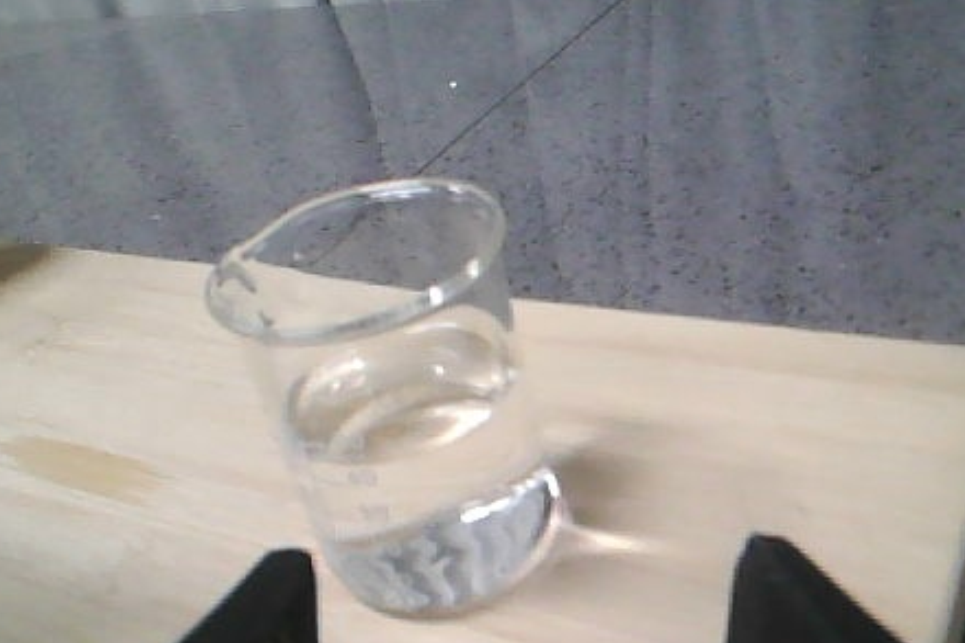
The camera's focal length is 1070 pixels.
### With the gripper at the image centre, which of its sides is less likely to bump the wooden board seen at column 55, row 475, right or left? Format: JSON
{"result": "right"}

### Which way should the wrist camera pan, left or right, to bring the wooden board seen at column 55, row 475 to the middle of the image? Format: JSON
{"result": "left"}

